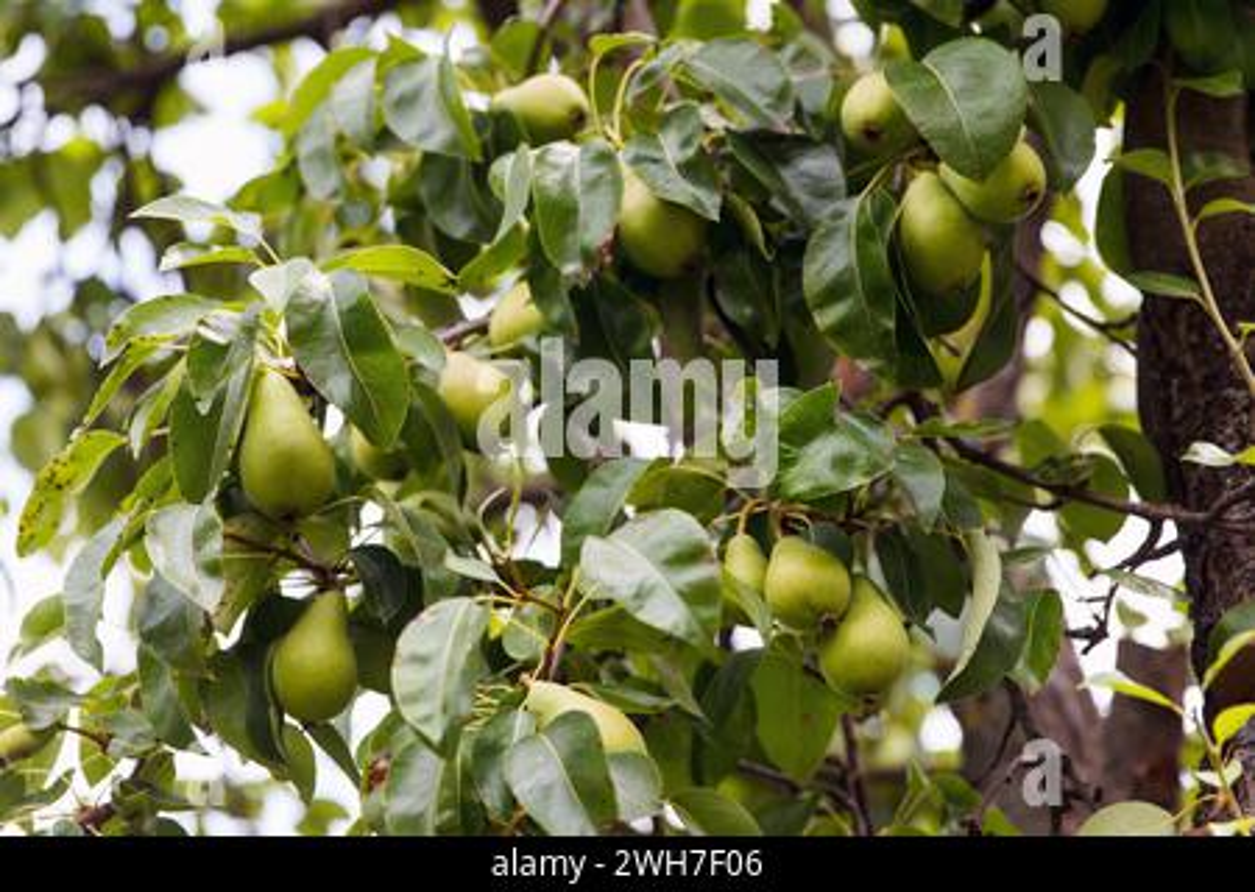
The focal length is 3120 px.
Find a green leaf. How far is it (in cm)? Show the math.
Pixel: (213, 422)
Opposite edges: (185, 500), (255, 316)
Apparent span = √((255 − 185)² + (500 − 316)²) = 197 px
True span ≈ 9.4 cm
Distance from the camera = focal length × true span / apparent span = 3120 × 9.4 / 197 = 148.9 cm
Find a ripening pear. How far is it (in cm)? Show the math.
Pixel: (283, 452)
Opposite edges: (266, 369), (297, 517)
Apparent span = √((297 − 266)² + (517 − 369)²) = 151 px
True span ≈ 7.2 cm
Distance from the camera = focal length × true span / apparent span = 3120 × 7.2 / 151 = 148.8 cm
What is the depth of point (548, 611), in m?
1.477
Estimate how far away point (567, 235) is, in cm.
158.9
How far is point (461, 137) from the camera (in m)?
1.732
